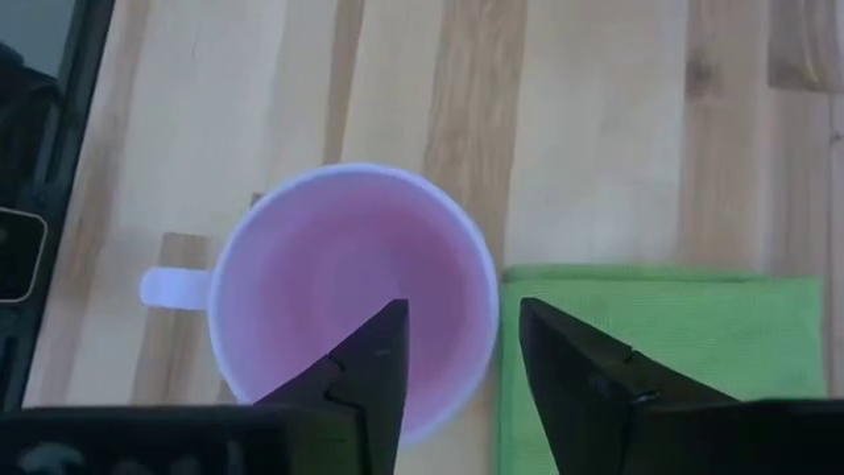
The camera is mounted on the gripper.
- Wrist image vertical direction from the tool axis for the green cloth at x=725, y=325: Down.
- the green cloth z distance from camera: 19 cm.
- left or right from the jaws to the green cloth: Right.
